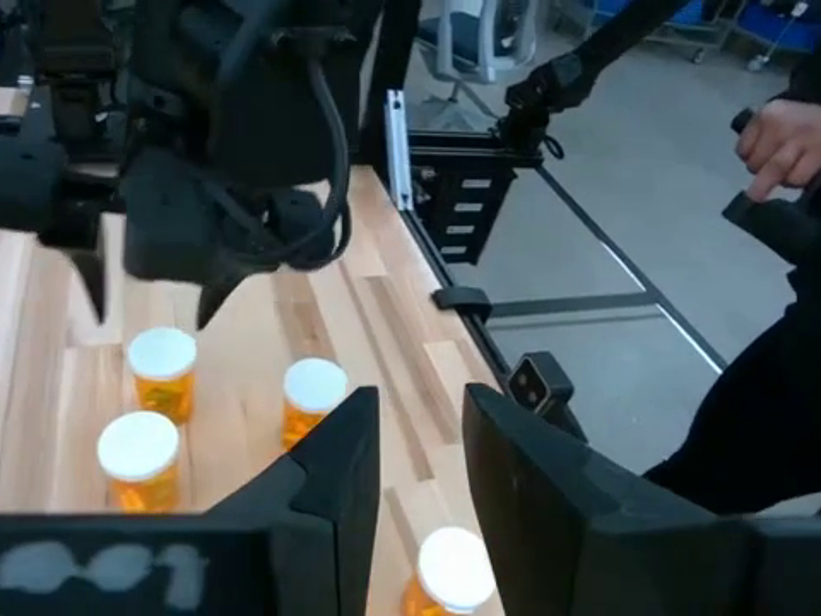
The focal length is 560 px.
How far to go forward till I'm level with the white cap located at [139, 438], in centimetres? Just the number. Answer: 18.9
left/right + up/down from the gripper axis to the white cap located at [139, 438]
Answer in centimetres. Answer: left by 15.4, down by 12.9
